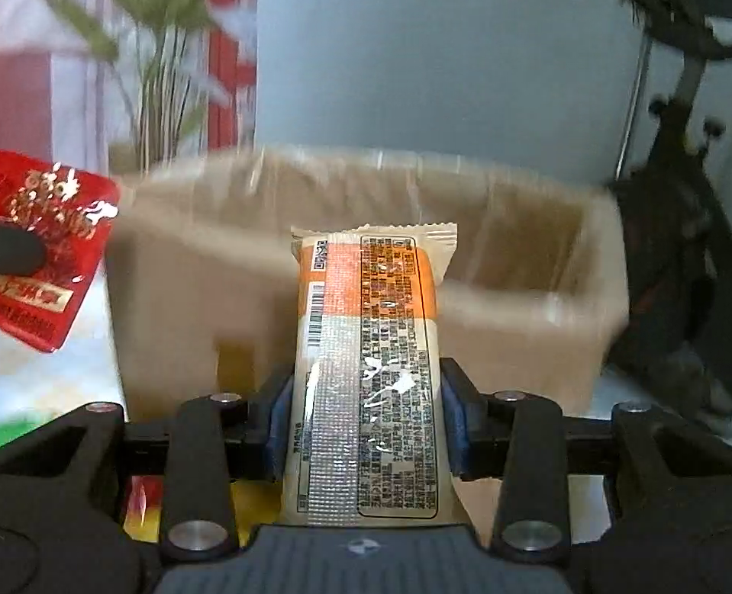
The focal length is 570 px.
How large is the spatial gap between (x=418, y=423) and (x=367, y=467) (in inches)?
0.60

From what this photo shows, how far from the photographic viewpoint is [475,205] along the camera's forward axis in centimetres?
42.7

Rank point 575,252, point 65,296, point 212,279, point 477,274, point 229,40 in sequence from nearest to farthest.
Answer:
point 65,296, point 212,279, point 575,252, point 477,274, point 229,40

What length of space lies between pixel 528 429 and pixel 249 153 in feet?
1.371

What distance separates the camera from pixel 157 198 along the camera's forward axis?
13.95 inches

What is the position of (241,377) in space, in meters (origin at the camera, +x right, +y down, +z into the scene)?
(-0.069, 0.046, 0.312)

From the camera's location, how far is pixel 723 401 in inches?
49.55

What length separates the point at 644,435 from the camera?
0.259ft

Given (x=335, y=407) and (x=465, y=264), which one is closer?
(x=335, y=407)

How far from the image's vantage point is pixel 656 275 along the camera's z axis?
1224 mm

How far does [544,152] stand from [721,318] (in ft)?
2.219

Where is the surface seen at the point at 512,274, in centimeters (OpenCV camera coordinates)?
(11.3, -1.6, 42.8)

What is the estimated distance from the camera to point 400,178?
1.467 ft

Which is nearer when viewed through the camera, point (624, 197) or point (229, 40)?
point (229, 40)

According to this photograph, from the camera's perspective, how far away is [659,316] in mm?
1256

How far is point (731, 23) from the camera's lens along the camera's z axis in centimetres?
117.9

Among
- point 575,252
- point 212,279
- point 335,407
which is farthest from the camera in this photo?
point 575,252

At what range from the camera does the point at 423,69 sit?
1.273 metres

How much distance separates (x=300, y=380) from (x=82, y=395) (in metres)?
0.453

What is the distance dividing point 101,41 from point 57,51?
0.068 m

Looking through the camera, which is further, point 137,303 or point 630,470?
point 137,303

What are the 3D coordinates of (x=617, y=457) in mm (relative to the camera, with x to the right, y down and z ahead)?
(40, 27, 84)

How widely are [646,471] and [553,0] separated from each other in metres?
1.557
